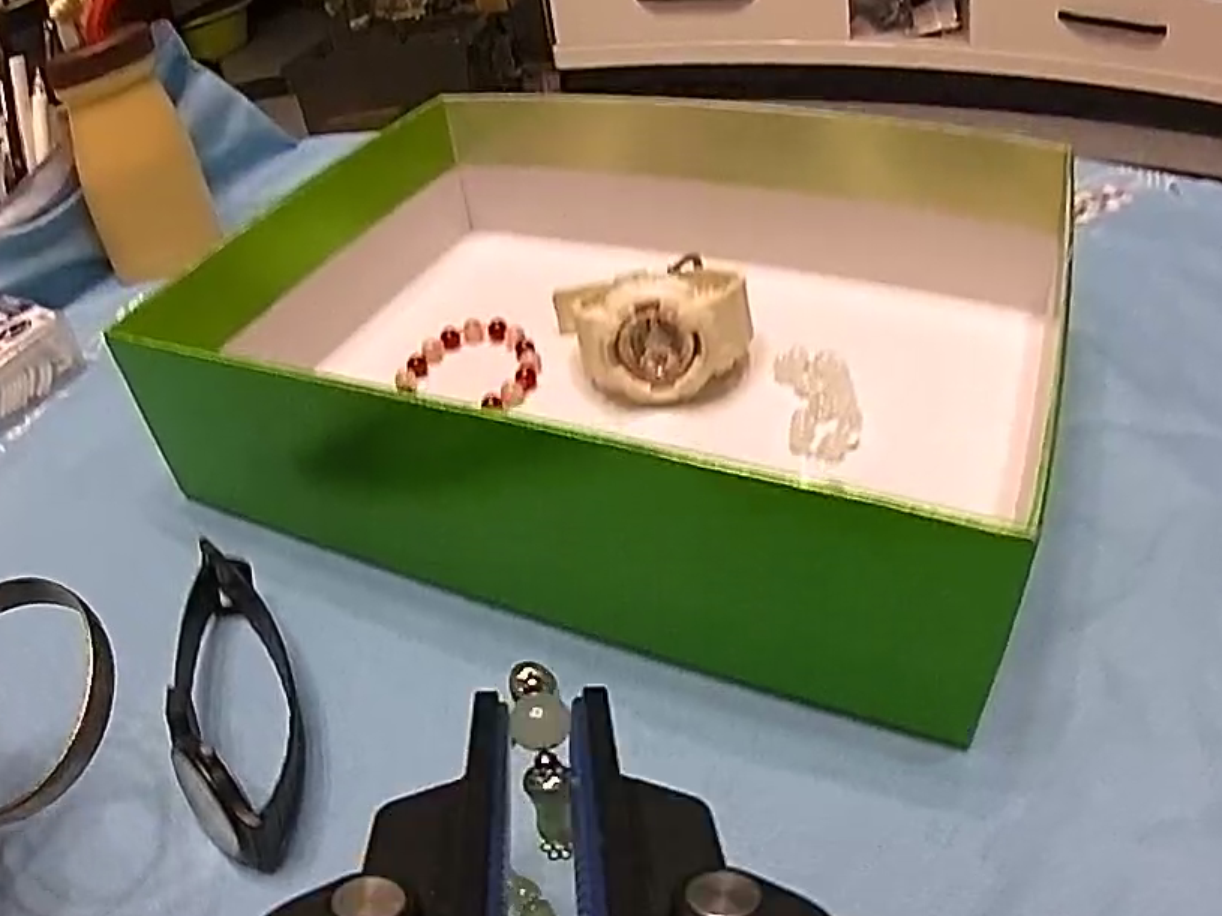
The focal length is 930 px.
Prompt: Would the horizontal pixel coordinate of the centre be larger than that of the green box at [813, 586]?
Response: No

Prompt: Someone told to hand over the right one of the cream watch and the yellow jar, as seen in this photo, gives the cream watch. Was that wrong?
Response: No

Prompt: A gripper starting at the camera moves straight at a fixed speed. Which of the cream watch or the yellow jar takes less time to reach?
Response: The cream watch

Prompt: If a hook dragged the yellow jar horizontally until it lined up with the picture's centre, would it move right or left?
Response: Right

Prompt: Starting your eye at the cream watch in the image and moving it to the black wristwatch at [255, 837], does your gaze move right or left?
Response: Left

